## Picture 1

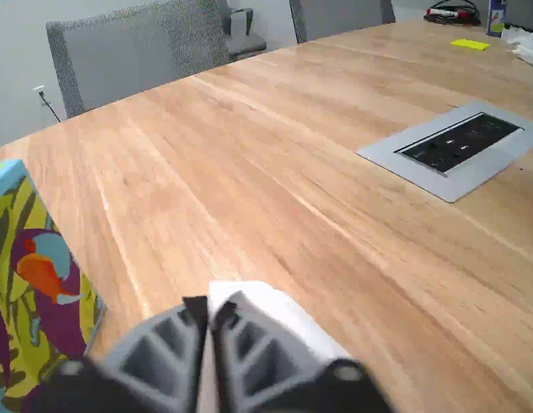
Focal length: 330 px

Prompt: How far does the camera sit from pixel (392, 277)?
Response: Roughly 23.8 cm.

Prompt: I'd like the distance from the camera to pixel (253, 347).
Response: Roughly 8.5 cm.

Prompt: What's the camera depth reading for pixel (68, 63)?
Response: Roughly 74.9 cm.

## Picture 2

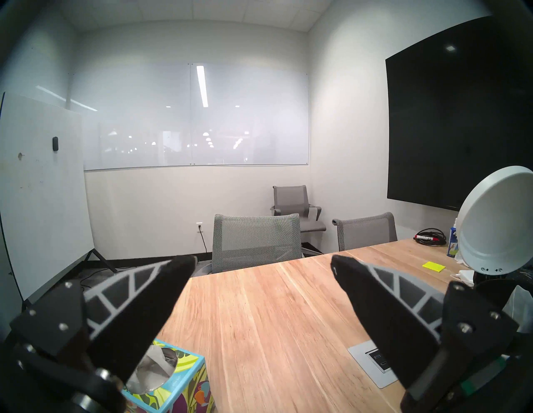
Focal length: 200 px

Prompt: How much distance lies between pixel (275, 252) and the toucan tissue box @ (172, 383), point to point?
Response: Roughly 82.2 cm.

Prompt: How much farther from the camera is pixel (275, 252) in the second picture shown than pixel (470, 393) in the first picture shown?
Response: 85.3 cm.

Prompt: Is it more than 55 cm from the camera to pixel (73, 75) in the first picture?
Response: Yep.

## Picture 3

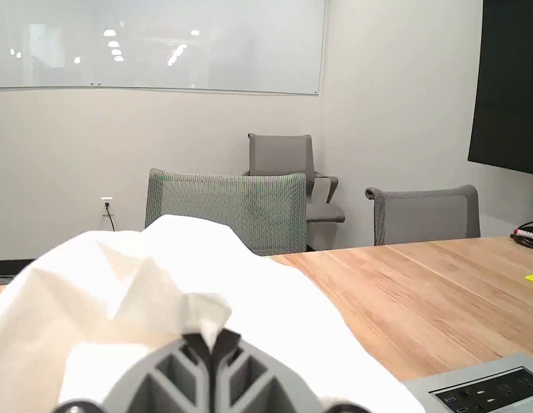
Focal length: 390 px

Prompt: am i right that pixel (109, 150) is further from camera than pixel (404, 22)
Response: Yep.

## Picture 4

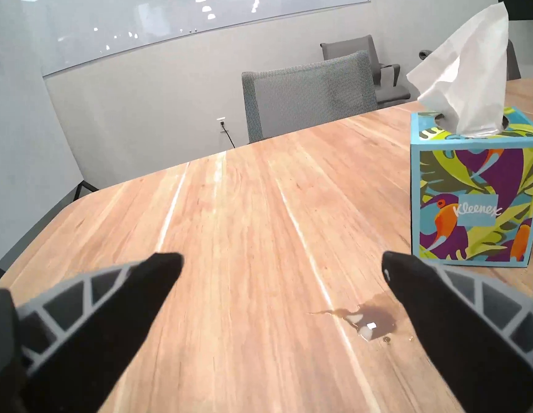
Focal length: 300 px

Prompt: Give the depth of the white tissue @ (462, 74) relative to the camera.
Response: Roughly 21.3 cm.

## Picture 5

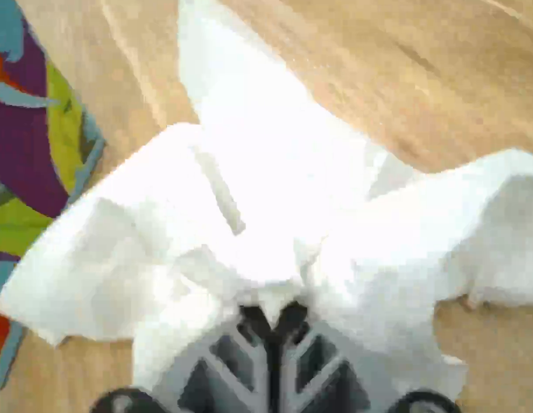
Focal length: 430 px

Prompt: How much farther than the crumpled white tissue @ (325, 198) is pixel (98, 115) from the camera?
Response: Roughly 7.9 cm.

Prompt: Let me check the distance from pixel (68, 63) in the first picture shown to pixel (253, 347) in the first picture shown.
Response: Roughly 92.4 cm.

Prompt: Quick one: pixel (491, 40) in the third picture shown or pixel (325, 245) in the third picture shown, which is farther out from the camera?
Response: Pixel (325, 245) in the third picture shown.

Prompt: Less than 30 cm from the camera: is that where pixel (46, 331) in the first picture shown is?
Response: Yep.

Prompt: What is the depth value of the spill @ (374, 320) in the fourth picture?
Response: Roughly 25.3 cm.

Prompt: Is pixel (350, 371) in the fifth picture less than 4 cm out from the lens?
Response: Nope.

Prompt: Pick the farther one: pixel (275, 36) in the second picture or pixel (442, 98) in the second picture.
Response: Pixel (275, 36) in the second picture.

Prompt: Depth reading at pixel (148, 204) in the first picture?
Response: Roughly 32.9 cm.

